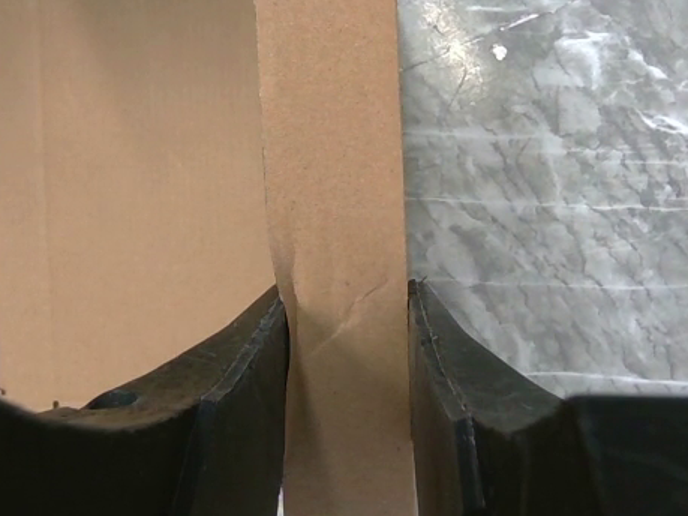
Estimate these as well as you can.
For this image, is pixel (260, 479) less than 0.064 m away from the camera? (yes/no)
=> No.
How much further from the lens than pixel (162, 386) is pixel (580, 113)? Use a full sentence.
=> Along the depth axis, pixel (580, 113) lies beyond pixel (162, 386) by 0.16 m.
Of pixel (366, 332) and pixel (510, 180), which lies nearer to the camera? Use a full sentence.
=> In the comparison between pixel (366, 332) and pixel (510, 180), the closer to the camera is pixel (366, 332).
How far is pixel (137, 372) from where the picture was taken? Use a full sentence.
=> From the viewpoint of this photo, pixel (137, 372) is 0.28 m away.
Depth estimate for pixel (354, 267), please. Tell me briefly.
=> The camera sees pixel (354, 267) at a depth of 0.13 m.
